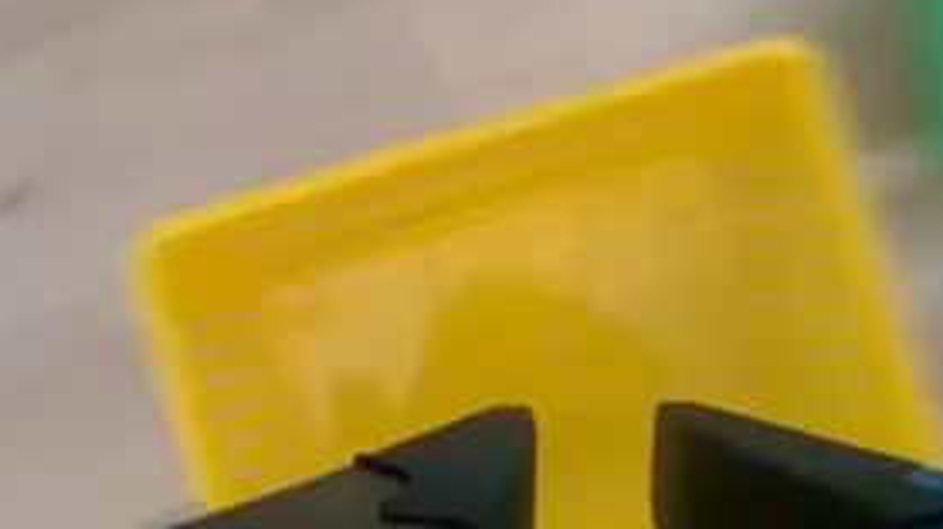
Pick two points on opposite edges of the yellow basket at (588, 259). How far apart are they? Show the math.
Real size ~ 14.7 cm
Edge pixels: (201, 494), (886, 278)
Size in the image = sqrt((886 - 201)**2 + (494 - 278)**2) = 718 px
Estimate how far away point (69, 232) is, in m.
0.28
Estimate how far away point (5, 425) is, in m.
0.28
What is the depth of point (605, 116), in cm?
23.4
